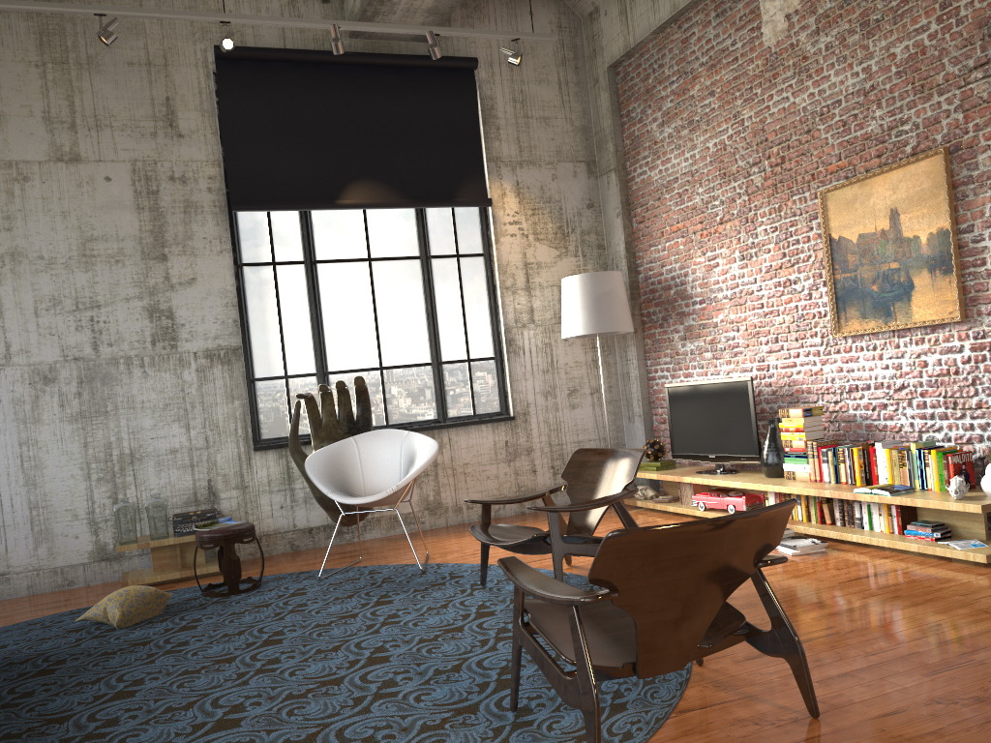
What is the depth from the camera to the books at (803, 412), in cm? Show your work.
Opposite edges: (778, 414), (823, 410)
True size parallel to the image plane ≈ 33.2 cm
Size in the image = sqrt((823 - 778)^2 + (414 - 410)^2) = 45 px
Focal length ≈ 860 px
Depth = focal length * true size / size in the image = 860 * 33.2 / 45 = 634.5 cm
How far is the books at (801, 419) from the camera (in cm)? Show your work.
Opposite edges: (781, 422), (822, 419)
True size parallel to the image plane ≈ 30.5 cm
Size in the image = sqrt((822 - 781)^2 + (422 - 419)^2) = 41 px
Depth = focal length * true size / size in the image = 860 * 30.5 / 41 = 639.8 cm
